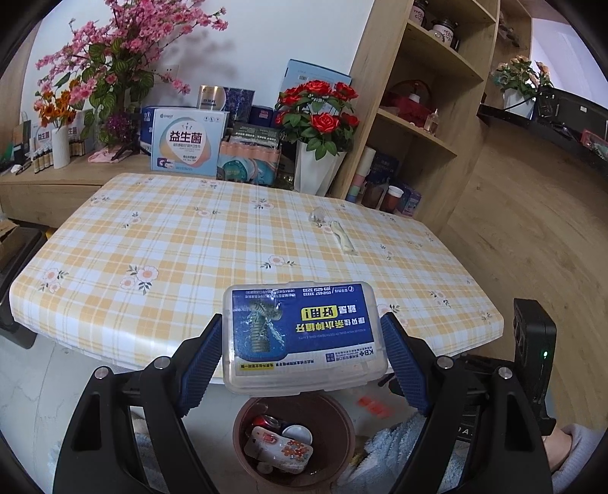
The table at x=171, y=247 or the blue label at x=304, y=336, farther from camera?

The table sits farther back.

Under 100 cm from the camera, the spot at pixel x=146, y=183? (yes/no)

Yes

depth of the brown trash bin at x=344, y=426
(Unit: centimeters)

Maybe 41.7 cm.

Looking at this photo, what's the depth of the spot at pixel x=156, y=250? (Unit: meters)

I'd say 0.369 m.

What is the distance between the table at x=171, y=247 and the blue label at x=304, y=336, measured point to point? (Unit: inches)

I'd say 15.0 in.

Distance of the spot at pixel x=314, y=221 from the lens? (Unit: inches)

Depth: 24.4 in.

